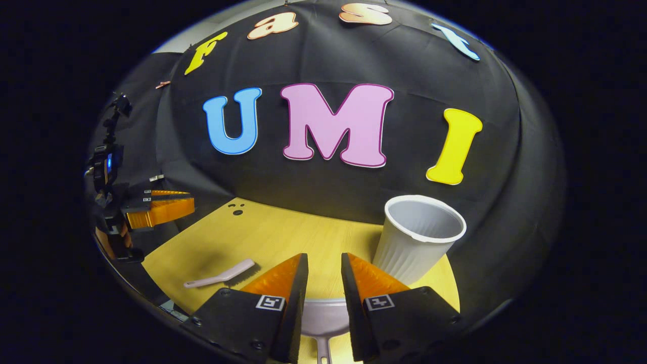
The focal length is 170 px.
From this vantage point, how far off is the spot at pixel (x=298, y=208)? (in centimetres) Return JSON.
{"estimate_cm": 71.0}
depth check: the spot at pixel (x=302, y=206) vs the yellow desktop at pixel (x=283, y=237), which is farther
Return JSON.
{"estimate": "spot at pixel (x=302, y=206)"}
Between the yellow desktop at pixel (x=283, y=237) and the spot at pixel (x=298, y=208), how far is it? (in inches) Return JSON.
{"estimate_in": 7.0}
